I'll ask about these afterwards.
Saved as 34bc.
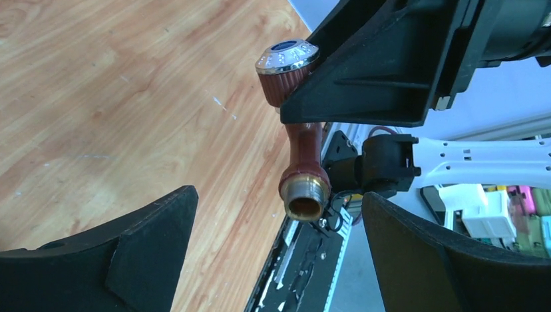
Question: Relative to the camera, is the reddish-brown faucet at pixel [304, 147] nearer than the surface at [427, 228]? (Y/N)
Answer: N

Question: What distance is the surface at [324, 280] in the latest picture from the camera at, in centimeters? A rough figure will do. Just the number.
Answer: 44

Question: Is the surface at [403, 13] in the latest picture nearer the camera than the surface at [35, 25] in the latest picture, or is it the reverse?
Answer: surface at [403, 13] in the latest picture

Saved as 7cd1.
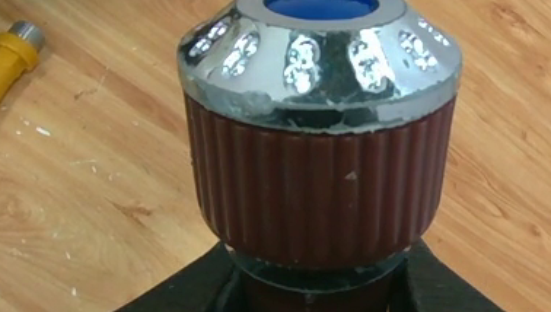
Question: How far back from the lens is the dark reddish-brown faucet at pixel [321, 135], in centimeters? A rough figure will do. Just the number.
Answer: 7

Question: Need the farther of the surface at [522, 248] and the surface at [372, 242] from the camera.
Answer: surface at [522, 248]

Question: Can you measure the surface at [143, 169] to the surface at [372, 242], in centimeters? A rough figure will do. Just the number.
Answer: 33

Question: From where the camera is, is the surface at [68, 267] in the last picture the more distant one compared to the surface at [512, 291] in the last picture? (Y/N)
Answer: N

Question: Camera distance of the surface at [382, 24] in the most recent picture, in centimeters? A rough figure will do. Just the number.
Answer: 8

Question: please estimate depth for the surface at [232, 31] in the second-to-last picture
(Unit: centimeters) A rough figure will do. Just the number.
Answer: 43

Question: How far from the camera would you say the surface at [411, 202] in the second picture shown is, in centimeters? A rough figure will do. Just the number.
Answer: 8

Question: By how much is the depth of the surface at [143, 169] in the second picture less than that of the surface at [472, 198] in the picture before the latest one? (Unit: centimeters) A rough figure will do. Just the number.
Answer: 40

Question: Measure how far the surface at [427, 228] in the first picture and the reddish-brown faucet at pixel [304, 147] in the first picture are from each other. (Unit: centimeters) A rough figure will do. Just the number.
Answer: 8

